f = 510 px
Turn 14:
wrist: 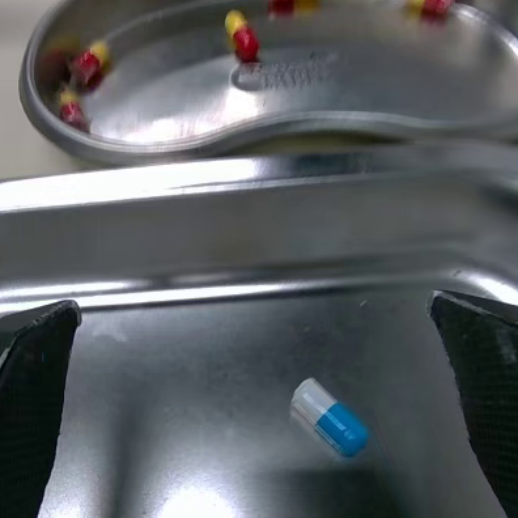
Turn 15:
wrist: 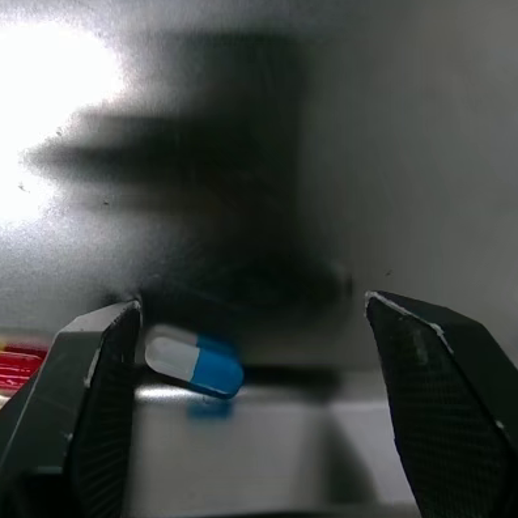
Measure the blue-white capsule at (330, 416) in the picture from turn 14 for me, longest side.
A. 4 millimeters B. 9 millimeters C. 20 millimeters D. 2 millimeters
C
